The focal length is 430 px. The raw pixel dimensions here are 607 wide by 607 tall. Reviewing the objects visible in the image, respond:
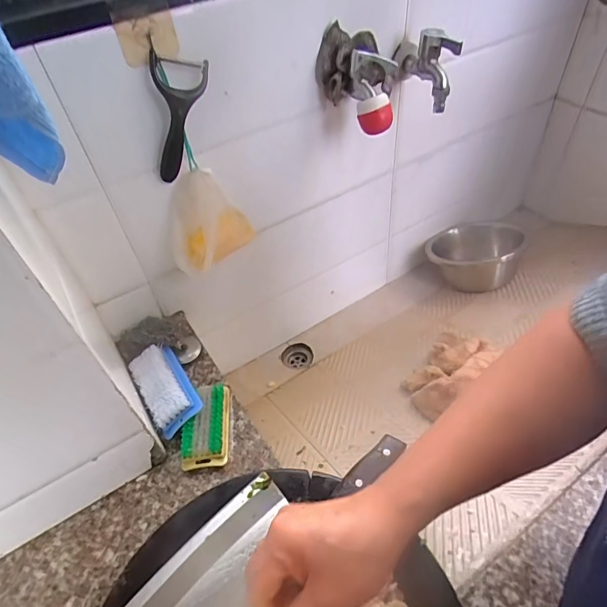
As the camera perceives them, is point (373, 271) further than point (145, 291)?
Yes

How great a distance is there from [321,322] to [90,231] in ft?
1.50

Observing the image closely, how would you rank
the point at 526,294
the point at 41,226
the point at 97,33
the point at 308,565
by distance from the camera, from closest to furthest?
1. the point at 308,565
2. the point at 97,33
3. the point at 41,226
4. the point at 526,294

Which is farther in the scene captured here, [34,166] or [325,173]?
[325,173]

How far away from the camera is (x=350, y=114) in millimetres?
561

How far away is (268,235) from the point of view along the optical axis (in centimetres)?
65.2

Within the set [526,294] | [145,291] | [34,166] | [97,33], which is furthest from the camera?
[526,294]

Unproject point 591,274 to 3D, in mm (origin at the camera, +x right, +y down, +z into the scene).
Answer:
(510, -52, 757)

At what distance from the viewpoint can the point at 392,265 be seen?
870mm

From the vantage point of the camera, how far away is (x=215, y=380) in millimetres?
564

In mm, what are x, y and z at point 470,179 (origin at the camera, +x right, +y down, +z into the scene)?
(359, -266, 919)

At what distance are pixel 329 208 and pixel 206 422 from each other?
1.235ft

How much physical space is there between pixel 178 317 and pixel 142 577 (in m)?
0.34

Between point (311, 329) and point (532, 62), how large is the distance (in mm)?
624

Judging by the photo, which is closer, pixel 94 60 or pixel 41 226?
pixel 94 60

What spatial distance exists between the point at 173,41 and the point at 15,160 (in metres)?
0.21

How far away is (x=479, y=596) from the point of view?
0.39 metres

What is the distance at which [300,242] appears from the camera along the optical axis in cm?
70.1

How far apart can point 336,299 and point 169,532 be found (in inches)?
20.05

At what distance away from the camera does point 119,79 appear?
0.43m

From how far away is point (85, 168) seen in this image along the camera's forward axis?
0.46m

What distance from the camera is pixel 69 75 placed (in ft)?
1.33

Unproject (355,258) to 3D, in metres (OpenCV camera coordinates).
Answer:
(0.097, -0.085, 0.802)
